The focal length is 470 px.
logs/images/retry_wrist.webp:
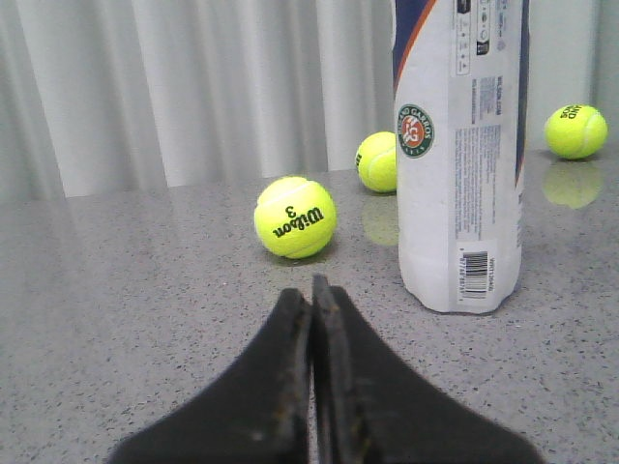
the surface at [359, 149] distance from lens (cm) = 54
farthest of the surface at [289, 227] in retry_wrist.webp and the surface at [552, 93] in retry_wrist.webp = surface at [552, 93] in retry_wrist.webp
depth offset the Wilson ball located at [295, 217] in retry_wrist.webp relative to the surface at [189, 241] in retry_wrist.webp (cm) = -10
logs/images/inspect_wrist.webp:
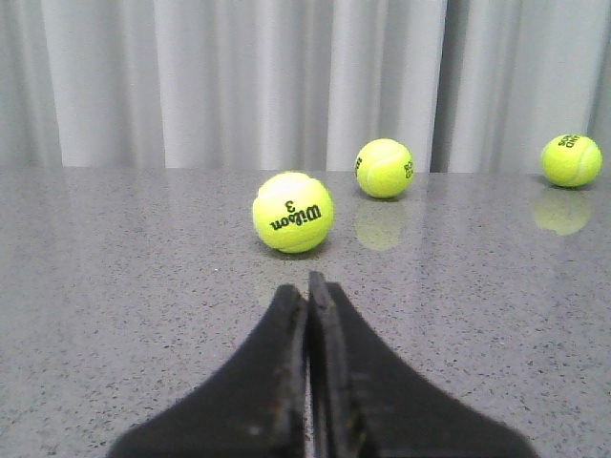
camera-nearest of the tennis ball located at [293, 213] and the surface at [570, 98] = tennis ball located at [293, 213]
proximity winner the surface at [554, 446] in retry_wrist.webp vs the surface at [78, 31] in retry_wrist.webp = surface at [554, 446] in retry_wrist.webp
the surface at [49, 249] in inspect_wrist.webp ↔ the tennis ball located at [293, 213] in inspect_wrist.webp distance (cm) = 21
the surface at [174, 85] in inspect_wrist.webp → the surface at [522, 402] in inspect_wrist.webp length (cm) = 55
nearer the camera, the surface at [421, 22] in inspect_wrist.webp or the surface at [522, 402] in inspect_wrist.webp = surface at [522, 402] in inspect_wrist.webp
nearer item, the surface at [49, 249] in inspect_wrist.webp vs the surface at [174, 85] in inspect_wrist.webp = surface at [49, 249] in inspect_wrist.webp
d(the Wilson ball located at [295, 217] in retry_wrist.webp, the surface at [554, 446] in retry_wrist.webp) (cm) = 22
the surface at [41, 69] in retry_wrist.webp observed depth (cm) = 61
